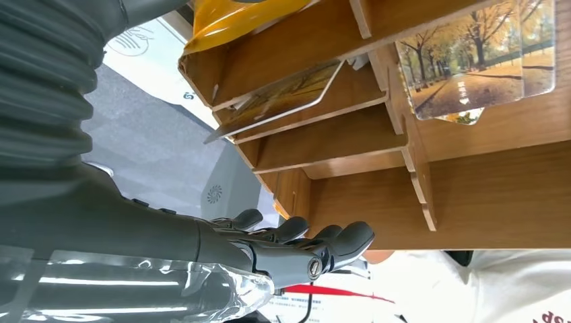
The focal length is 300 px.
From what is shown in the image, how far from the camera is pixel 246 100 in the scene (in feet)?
0.540

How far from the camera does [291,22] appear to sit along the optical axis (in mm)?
163
